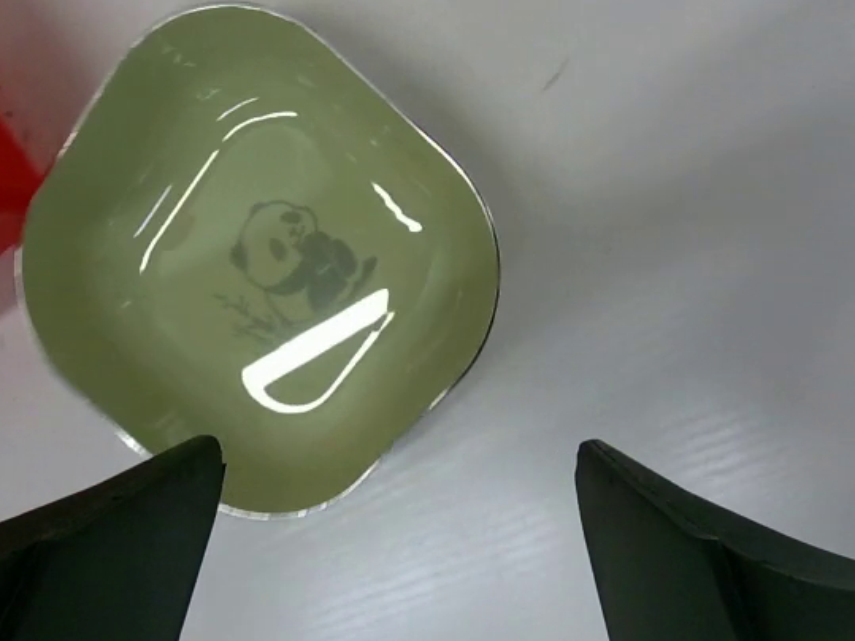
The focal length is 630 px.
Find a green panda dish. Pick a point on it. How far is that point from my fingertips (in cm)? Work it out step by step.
Where the fingertips would meet: pixel (395, 453), depth ≈ 14.9 cm
Green panda dish: pixel (259, 259), depth ≈ 22.7 cm
Forward = object depth - fingertip depth = 22.7 - 14.9 = 7.8 cm
Right of the fingertips ≈ -5.3 cm
Down from the fingertips ≈ -6.1 cm
Straight-line distance = √(forward² + right² + down²) = √(7.8² + (-5.3)² + (-6.1)²) = 11.2 cm
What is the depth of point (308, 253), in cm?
22.4
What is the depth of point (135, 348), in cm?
23.3
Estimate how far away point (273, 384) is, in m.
0.236
